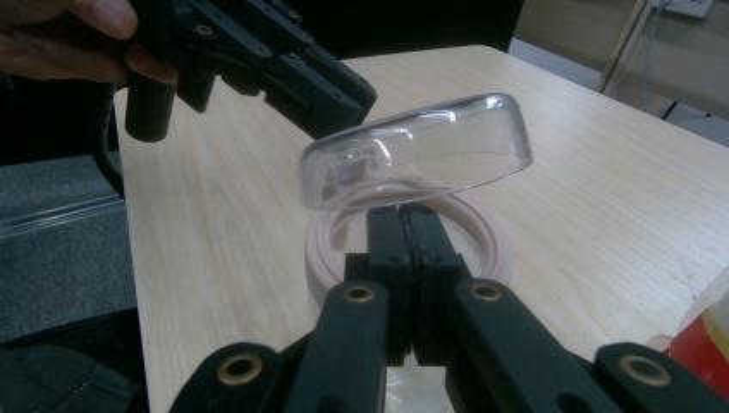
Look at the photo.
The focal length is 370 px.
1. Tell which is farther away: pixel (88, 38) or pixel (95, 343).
pixel (95, 343)
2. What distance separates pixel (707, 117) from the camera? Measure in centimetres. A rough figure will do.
146
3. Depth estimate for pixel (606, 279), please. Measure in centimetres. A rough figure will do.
26
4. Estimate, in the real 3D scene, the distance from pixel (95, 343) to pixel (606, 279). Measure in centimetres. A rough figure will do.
41
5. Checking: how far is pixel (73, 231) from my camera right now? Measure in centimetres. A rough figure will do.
115
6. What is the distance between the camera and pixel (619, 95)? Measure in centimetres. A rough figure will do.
161
